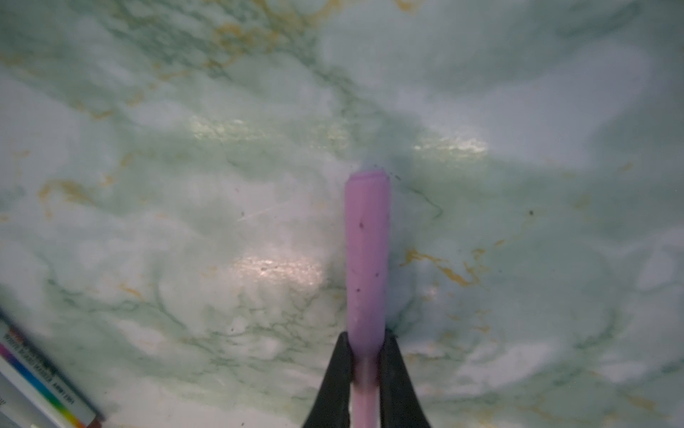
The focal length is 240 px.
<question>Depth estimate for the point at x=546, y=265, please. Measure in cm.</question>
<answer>8.1 centimetres.</answer>
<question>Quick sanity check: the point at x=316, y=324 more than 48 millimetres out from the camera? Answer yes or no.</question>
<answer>Yes.</answer>
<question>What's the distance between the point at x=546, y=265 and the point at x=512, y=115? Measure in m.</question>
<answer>0.049 metres.</answer>
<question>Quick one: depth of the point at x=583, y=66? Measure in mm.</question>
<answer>62 millimetres.</answer>
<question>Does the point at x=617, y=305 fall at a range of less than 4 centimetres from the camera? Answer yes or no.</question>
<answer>No.</answer>
